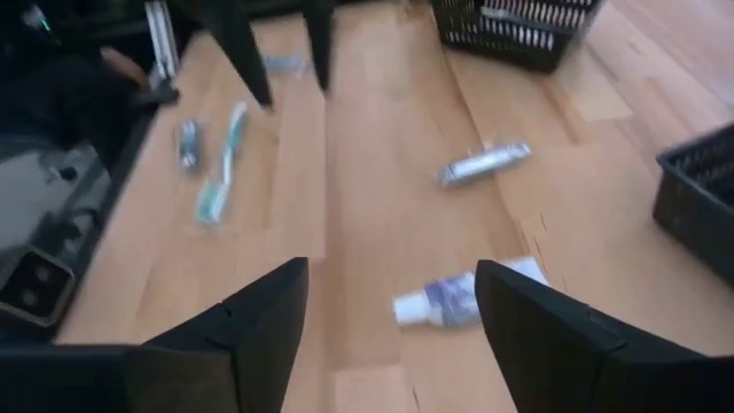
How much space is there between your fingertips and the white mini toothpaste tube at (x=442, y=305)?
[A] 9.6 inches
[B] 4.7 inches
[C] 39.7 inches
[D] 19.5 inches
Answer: [B] 4.7 inches
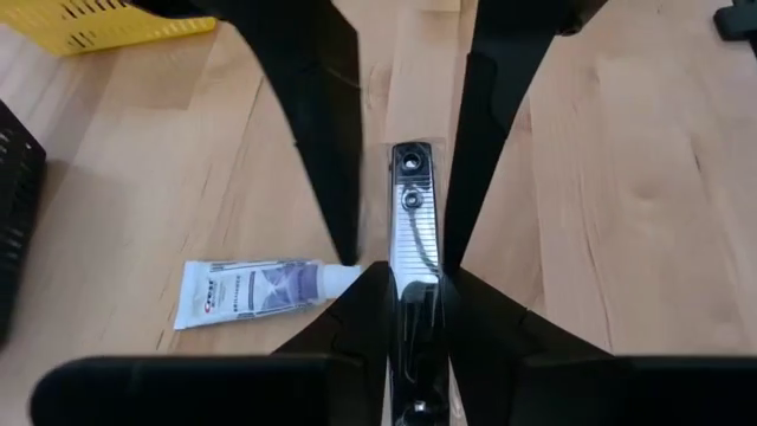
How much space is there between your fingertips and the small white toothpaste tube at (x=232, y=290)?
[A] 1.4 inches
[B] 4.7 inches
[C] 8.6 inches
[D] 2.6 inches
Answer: [B] 4.7 inches
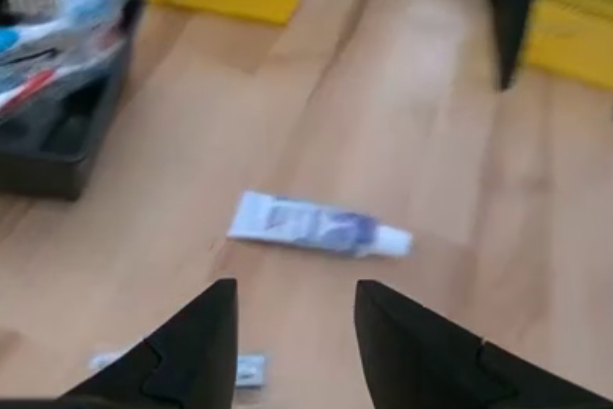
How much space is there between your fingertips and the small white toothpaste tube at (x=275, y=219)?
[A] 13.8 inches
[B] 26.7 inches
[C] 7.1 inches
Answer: [C] 7.1 inches
